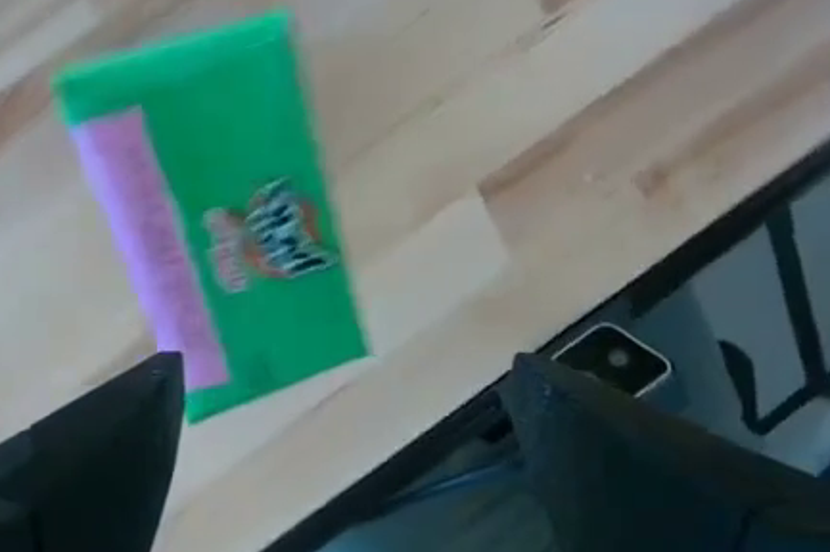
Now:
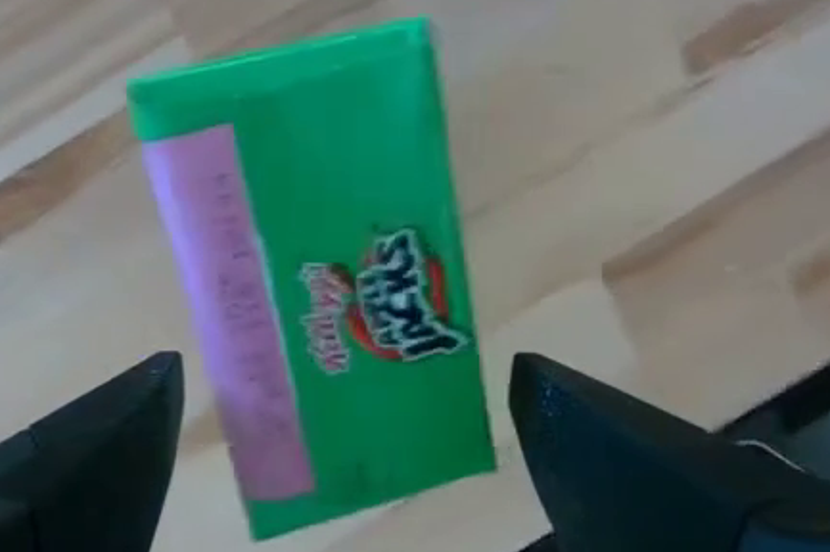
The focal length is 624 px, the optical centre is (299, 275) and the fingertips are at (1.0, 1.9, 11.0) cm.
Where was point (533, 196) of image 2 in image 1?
[414, 128]
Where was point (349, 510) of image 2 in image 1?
[260, 393]
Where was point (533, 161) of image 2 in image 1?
[411, 98]
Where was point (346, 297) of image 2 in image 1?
[239, 233]
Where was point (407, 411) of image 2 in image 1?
[290, 317]
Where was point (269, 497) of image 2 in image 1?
[194, 387]
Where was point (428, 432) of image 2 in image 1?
[307, 331]
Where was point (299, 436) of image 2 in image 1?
[214, 339]
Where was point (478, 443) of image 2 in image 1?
[353, 335]
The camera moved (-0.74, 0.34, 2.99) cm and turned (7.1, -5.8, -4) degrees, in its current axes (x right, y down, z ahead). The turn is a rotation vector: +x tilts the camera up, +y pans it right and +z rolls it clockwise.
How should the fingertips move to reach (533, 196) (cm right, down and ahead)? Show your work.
In image 1: (414, 128)
Lens distortion: small
Corrected for the turn = (414, 128) rotated by (-7.1, 5.8, 4) degrees = (485, 216)
Parallax in x = 485 - 533 = -48 px
Pixels from centre = 485 - 299 = 186 px
Depth = (focal length * move right - pixels from centre * move ahead) / parallax = (624 * (-0.74) - 186 * 2.99) / (-48) = (-461.76 - 556.14) / (-48) = -1017.9 / (-48) = 21.2 cm
Right of the camera = (x - centre x) * depth / focal length = (533 - 299) * 21.2 / 624 = 8.0 cm
Down from the camera = (y - centre y) * depth / focal length = (196 - 275) * 21.2 / 624 = -2.7 cm
From the fingertips = (right, down, depth) - fingertips = (8.0, -2.7, 21.2) - (1.0, 1.9, 11.0) = (7.0, -4.6, 10.2) cm
Would closing now pinch that exact spot? no
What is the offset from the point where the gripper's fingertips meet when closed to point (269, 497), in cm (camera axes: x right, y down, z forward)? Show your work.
In image 1: (194, 387)
Lens distortion: small
Corrected for the turn = (194, 387) rotated by (-7.1, 5.8, 4) degrees = (246, 461)
Parallax in y = 461 - 497 = -36 px
Pixels from centre = 461 - 275 = 186 px
Depth = (focal length * move down - pixels from centre * move ahead) / parallax = (624 * 0.34 - 186 * 2.99) / (-36) = (212.16 - 556.14) / (-36) = -343.98 / (-36) = 9.6 cm
Right of the camera = (x - centre x) * depth / focal length = (269 - 299) * 9.6 / 624 = -0.5 cm
Down from the camera = (y - centre y) * depth / focal length = (497 - 275) * 9.6 / 624 = 3.4 cm
From the fingertips = (right, down, depth) - fingertips = (-0.5, 3.4, 9.6) - (1.0, 1.9, 11.0) = (-1.5, 1.5, -1.4) cm
Would closing now pinch that exact spot? yes
